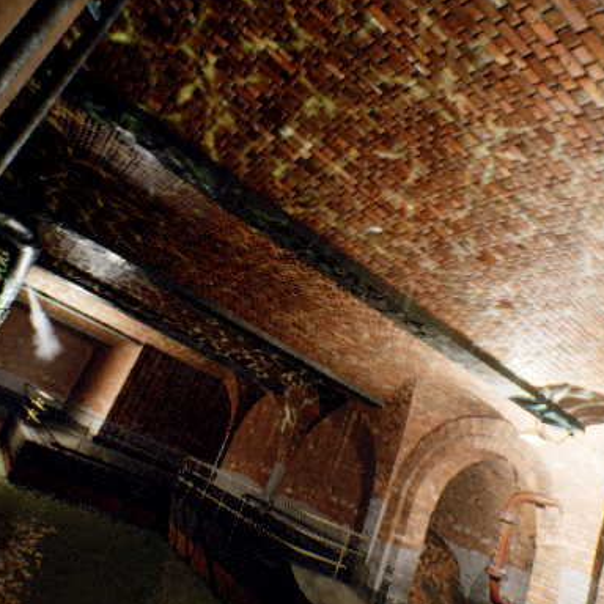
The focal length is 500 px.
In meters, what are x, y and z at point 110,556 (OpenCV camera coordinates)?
(-6.09, 8.05, 16.22)

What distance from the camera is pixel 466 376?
30.9 feet

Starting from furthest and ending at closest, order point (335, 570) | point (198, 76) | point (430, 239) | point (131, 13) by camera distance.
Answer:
1. point (335, 570)
2. point (430, 239)
3. point (198, 76)
4. point (131, 13)

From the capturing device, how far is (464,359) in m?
7.63

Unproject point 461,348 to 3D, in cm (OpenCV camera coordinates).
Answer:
(229, 65, 728)

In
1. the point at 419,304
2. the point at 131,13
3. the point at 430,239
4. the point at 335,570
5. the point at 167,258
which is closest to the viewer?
the point at 131,13

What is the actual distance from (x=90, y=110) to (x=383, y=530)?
11.2m

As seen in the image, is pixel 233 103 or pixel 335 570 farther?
pixel 335 570

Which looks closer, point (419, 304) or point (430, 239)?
point (430, 239)

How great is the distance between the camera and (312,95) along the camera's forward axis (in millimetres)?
4407

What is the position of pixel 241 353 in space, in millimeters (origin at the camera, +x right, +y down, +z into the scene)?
(-1847, 1528, 15358)

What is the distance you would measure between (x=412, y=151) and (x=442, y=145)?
0.97ft

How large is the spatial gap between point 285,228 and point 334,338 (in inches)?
199

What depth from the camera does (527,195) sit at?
4614mm

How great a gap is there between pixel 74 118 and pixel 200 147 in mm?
2136

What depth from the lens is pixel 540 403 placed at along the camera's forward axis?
812 centimetres

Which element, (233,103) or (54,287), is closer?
(233,103)

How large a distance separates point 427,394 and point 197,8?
9598mm

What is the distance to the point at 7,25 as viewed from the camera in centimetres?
198

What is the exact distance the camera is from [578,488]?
896 centimetres

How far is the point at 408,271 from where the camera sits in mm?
6281

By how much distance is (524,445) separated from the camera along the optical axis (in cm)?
1049

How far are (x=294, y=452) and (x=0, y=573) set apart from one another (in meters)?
9.18
